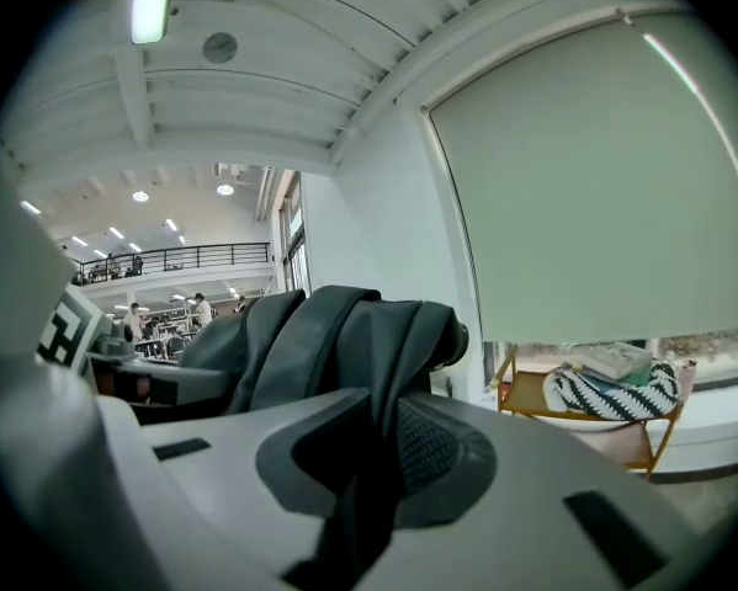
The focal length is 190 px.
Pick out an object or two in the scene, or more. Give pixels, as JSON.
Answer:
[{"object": "bag", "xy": [329, 341]}]

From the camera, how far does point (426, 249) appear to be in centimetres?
110.8

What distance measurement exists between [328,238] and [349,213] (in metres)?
0.55

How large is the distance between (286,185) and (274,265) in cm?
265.2

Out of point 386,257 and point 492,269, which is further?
point 386,257

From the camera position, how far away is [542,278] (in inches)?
28.99

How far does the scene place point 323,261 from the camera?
2413 mm

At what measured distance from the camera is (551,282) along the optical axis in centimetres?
70.1

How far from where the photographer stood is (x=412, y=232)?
3.884 feet

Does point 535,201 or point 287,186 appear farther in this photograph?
point 287,186

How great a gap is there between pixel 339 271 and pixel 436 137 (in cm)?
158.2

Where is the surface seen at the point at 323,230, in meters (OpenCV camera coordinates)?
(-0.598, -0.843, 2.326)

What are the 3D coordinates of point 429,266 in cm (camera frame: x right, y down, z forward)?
(37.4, -18.1, 111.1)

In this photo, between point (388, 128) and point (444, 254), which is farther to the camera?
point (388, 128)

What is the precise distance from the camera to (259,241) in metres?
5.87

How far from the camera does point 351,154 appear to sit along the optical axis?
1.62m

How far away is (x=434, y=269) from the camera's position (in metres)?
1.09

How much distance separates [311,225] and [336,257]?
1.00 m
